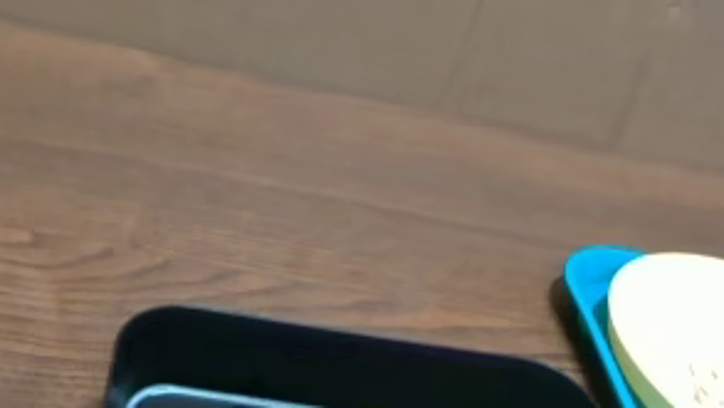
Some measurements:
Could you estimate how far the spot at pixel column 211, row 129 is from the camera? Around 51.3cm
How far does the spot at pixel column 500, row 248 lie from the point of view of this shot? Around 49.2cm
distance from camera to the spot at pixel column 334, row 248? Around 44.1cm
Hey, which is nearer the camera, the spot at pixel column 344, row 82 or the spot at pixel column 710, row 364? The spot at pixel column 710, row 364
